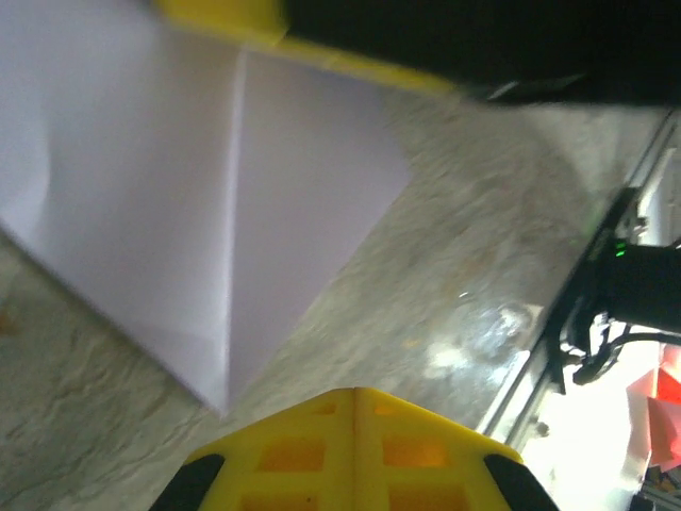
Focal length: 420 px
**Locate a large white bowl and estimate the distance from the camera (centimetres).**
not in frame

**Tell me the distance from the camera to the creased paper seen at (192, 192).**
9.4 centimeters

